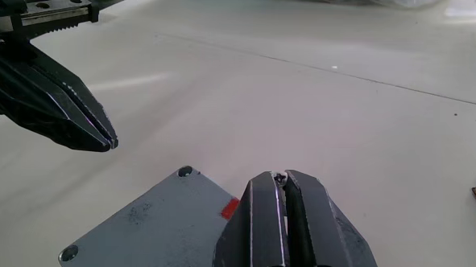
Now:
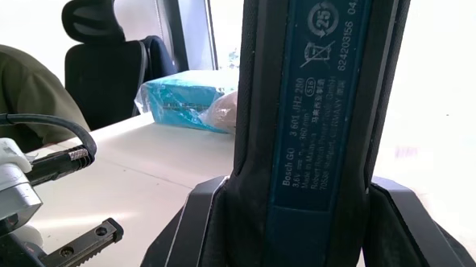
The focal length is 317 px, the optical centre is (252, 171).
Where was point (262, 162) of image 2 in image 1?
moved
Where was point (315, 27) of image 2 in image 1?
out of view
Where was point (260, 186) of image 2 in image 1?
moved
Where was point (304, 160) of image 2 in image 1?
moved
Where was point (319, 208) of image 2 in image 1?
moved
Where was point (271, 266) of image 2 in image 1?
moved
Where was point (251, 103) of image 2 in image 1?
moved
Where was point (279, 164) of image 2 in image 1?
moved
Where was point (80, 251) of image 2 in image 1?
moved
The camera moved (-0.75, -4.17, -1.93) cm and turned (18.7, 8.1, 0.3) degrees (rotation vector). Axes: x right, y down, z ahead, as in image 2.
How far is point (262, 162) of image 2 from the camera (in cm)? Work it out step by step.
Match in image 1: it moved, so can't triangulate
Estimated depth ~ 6.9 cm
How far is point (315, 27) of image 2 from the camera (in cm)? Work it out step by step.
Match in image 1: out of view, so can't triangulate
Estimated depth ~ 5.9 cm
